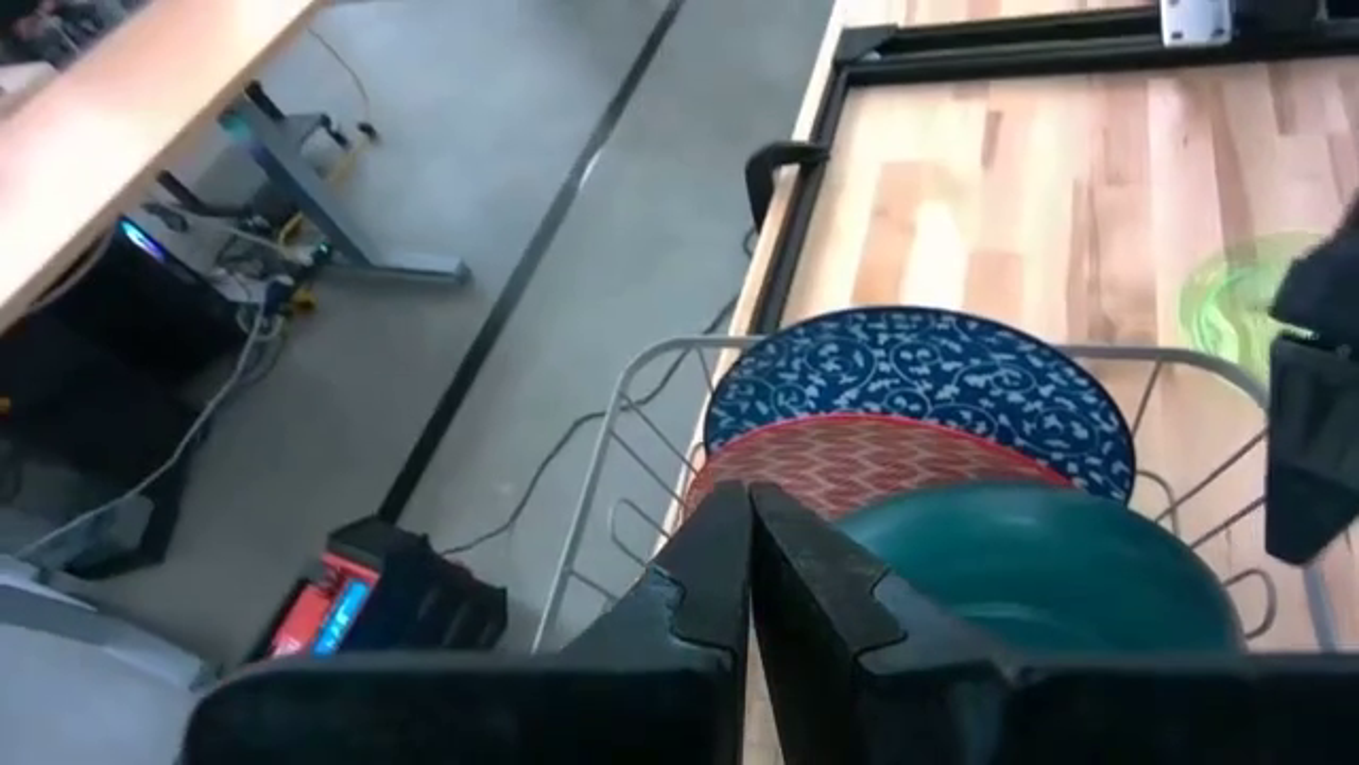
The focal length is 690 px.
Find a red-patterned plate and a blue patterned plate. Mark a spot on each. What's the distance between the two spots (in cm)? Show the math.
Red-patterned plate: at (841, 460), depth ≈ 28.2 cm
Blue patterned plate: at (931, 364), depth ≈ 31.9 cm
Offset in the image plane ≈ 6.4 cm
Depth offset = 31.9 - 28.2 = 3.7 cm
Distance = sqrt(offset in the image plane^2 + depth offset^2) = sqrt(6.4^2 + 3.7^2) = 7.4 cm
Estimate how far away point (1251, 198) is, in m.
0.517
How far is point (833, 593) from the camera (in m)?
0.069
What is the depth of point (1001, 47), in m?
0.673
